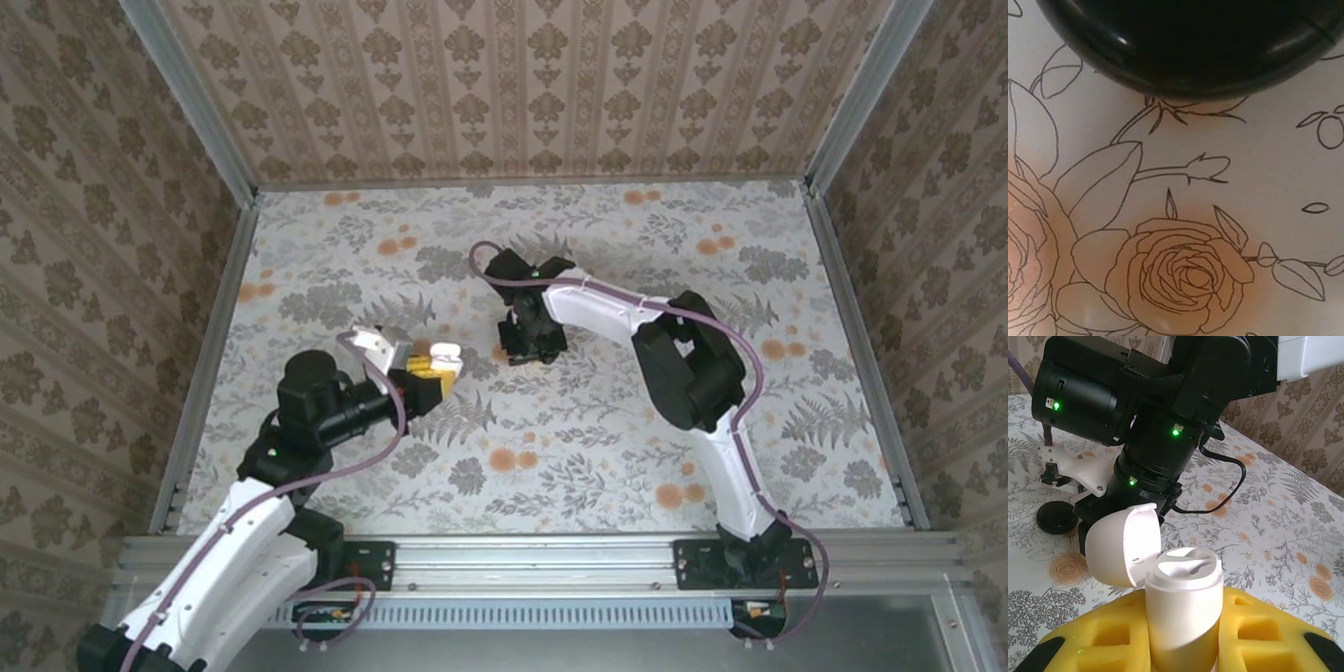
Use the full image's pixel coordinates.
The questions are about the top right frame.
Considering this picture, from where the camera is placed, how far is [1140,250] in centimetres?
8.4

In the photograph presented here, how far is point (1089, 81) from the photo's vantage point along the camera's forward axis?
7.6 centimetres

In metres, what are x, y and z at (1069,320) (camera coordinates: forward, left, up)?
(0.089, 0.022, -0.032)

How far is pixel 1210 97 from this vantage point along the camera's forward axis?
64 millimetres

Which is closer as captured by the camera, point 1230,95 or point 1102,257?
point 1230,95

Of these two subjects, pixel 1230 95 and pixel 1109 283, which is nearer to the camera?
pixel 1230 95

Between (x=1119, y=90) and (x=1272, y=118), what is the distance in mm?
26

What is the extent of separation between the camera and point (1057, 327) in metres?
0.089

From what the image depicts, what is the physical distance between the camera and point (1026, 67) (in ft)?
0.249

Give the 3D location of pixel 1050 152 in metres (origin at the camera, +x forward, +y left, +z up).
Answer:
(0.080, 0.023, 0.003)

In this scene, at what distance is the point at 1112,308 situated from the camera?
88 millimetres

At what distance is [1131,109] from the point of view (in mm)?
78

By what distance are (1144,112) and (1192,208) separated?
0.020 m

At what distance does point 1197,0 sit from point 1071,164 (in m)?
0.038

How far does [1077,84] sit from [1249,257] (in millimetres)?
45

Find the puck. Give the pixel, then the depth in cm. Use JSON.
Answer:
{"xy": [1210, 2], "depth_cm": 5.5}

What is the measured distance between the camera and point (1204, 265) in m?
0.085
